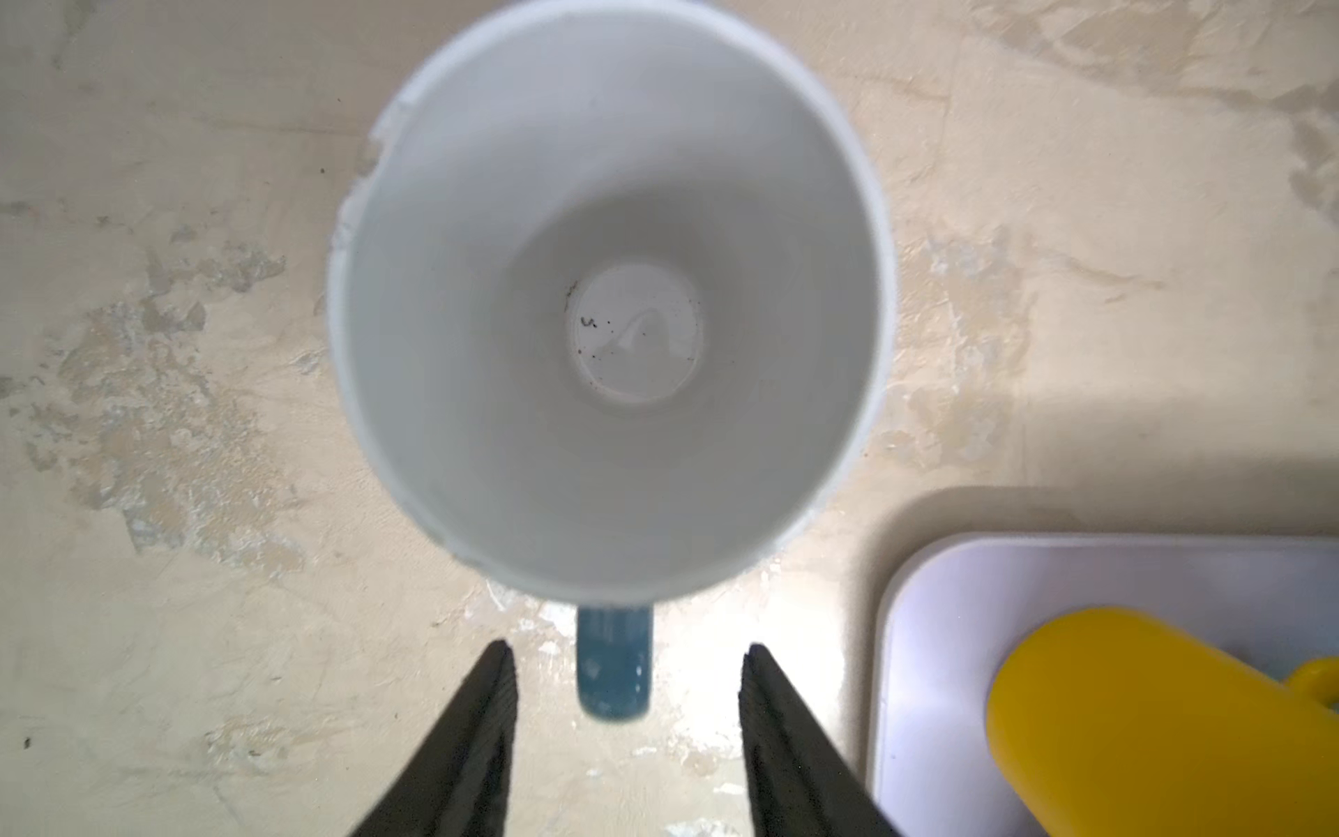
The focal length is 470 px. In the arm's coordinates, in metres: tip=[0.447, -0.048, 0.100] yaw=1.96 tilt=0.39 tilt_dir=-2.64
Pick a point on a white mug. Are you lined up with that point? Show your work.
White mug: at (611, 298)
Spot straight below the gripper: (638, 675)
Offset right in the image ~ -0.013 m
Offset up in the image ~ 0.081 m
Image right, in the arm's axes = (cos(yaw), sin(yaw)) = (cos(1.96), sin(1.96)) = (-0.379, 0.925)
Image up, in the arm's axes = (-sin(yaw), cos(yaw)) = (-0.925, -0.379)
Move = offset right * image right + offset up * image up = -0.013 * (-0.379, 0.925) + 0.081 * (-0.925, -0.379) = (-0.070, -0.043) m
New position = tip + move = (0.447, -0.048) + (-0.070, -0.043) = (0.377, -0.091) m
Length of the move = sqrt((-0.070)**2 + (-0.043)**2) = 0.082 m
Lined up (within 0.02 m)? 0.082 >= 0.02, so no
